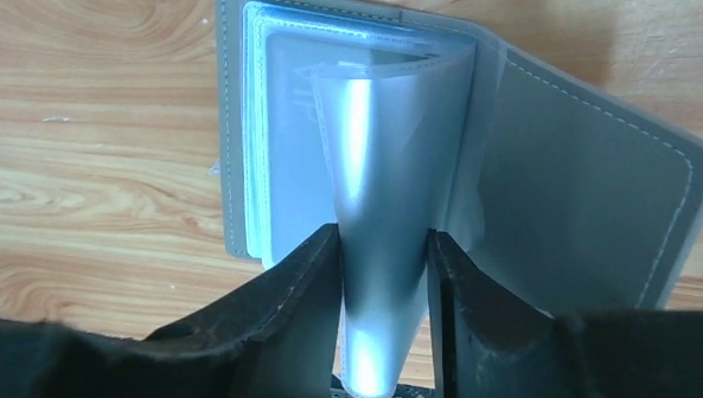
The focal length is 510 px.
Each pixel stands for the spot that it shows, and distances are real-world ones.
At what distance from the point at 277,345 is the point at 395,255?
0.06m

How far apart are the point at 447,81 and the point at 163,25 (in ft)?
0.34

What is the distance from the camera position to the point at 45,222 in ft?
0.81

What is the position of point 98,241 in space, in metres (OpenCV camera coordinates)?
(-0.113, 0.019, 0.242)

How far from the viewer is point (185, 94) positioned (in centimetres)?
18.6

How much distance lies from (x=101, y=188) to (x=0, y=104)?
5.1 cm

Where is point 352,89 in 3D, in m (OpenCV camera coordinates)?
(0.001, -0.026, 0.122)

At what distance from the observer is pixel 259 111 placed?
0.554 ft

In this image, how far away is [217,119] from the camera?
186mm

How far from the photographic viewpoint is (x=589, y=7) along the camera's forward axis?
127 mm

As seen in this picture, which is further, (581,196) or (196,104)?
(196,104)

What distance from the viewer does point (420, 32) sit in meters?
0.14

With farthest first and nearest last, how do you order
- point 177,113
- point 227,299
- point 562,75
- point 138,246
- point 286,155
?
point 138,246 → point 177,113 → point 286,155 → point 562,75 → point 227,299

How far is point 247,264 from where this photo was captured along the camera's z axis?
217mm

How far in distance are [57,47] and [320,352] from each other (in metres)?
0.16

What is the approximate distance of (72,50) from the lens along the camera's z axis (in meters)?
0.19

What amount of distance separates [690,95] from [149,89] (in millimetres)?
177

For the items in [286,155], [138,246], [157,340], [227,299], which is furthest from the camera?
[138,246]

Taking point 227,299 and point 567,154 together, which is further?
point 567,154

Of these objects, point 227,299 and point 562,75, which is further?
point 562,75

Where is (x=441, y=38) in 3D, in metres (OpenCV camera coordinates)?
(0.026, -0.046, 0.141)

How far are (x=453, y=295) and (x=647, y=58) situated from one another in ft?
0.30

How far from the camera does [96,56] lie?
19.1 centimetres
